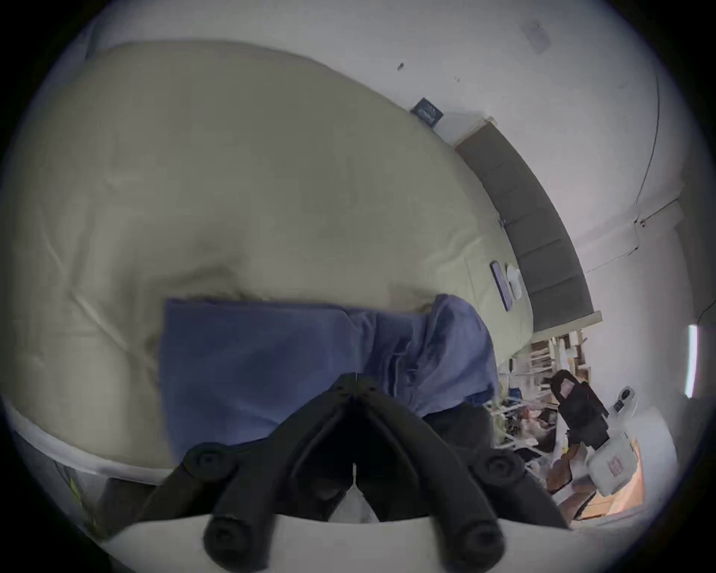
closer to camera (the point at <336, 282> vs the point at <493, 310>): The point at <336, 282>.
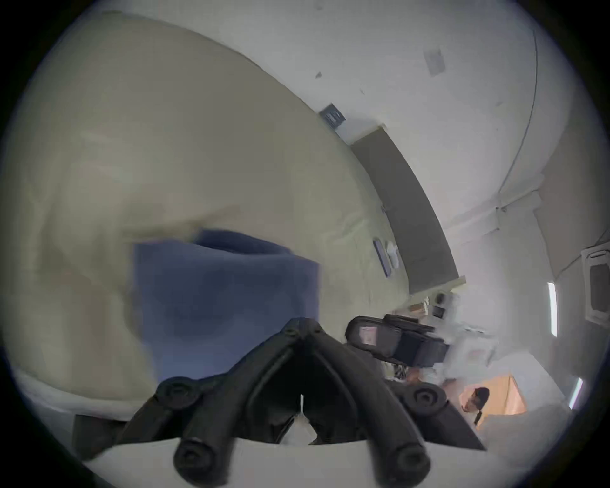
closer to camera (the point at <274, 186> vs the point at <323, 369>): The point at <323, 369>.
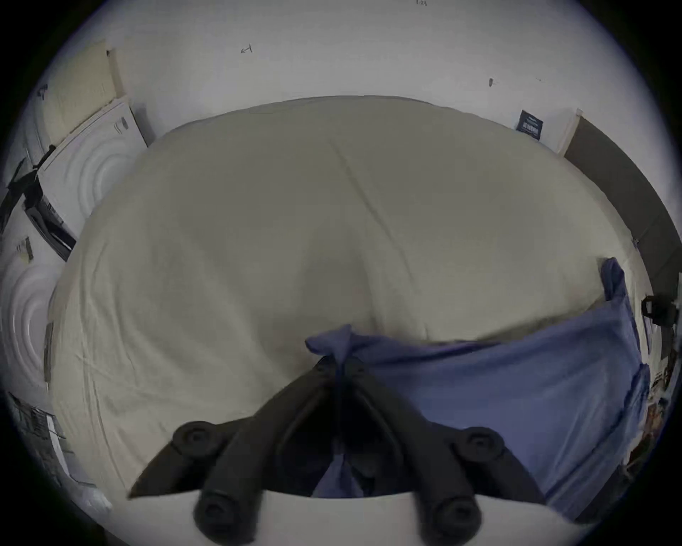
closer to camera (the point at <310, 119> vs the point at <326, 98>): The point at <310, 119>.
